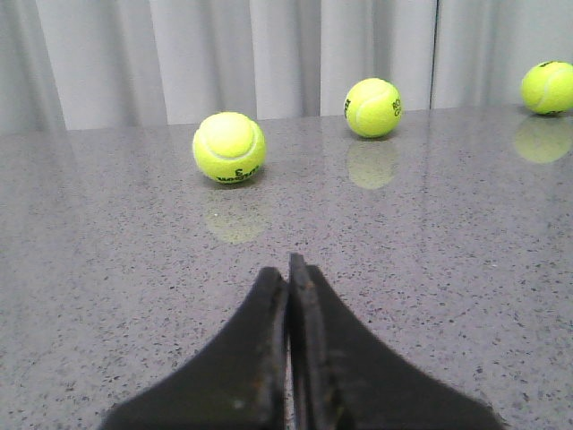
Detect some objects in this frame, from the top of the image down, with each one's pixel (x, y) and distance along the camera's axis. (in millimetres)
- yellow tennis ball: [547, 88], 537 mm
- yellow tennis ball: [372, 108], 499 mm
- yellow tennis ball: [228, 147], 400 mm

